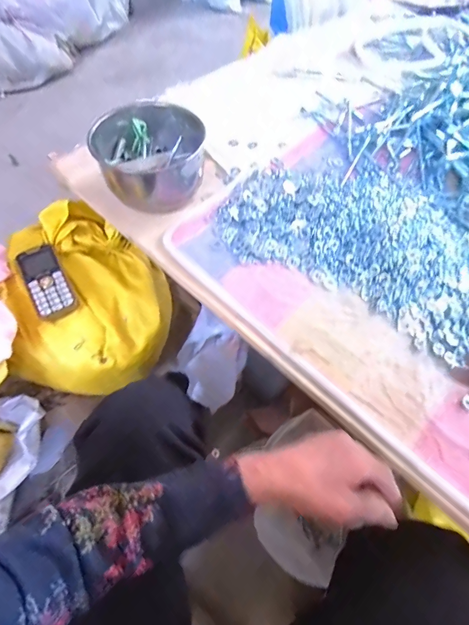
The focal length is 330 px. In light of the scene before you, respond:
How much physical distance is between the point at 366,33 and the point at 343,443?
1.061 m

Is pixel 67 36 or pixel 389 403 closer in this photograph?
pixel 389 403

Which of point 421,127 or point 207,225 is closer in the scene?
point 207,225

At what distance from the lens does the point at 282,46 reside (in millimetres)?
819

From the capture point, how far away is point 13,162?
1418 mm

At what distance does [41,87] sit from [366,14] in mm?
1566

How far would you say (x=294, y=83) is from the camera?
73.8cm

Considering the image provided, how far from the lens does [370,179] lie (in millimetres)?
556

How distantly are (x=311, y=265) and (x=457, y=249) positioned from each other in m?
0.206

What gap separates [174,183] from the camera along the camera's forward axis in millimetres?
499

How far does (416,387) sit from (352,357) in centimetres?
8.0

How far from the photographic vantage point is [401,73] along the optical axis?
2.457 ft

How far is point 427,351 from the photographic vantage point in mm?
414

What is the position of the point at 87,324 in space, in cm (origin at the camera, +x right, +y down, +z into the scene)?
(-22.0, 1.7, 49.9)

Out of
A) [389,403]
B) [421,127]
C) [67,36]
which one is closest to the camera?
[389,403]

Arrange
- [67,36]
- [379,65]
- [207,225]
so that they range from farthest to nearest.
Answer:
[67,36]
[379,65]
[207,225]

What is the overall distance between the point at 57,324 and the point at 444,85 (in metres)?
0.758

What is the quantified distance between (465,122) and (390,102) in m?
0.192

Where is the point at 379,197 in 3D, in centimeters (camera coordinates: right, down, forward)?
(21.9, -17.4, 50.4)

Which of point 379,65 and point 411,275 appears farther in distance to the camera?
point 379,65

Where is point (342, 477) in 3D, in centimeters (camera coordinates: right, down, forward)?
(9.1, 13.9, 28.0)

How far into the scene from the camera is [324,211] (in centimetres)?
49.7

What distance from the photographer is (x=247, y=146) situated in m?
0.619
